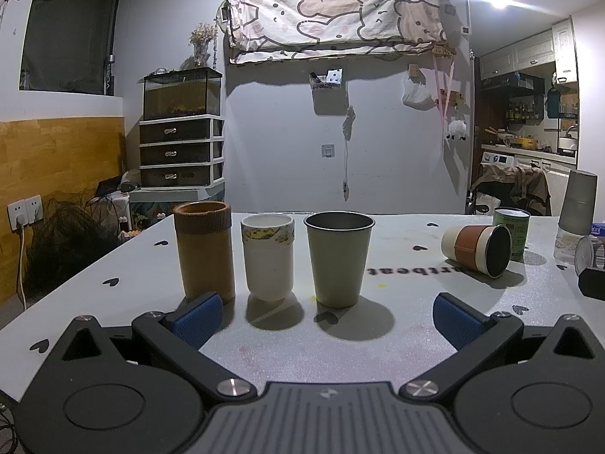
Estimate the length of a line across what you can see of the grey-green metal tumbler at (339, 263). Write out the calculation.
True size ~ 12.2 cm
Edge pixels: (339, 211), (339, 308)
Size in pixels = 308 - 211 = 97 px
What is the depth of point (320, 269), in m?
0.368
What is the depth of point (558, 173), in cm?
186.7
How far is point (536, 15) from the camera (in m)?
1.588
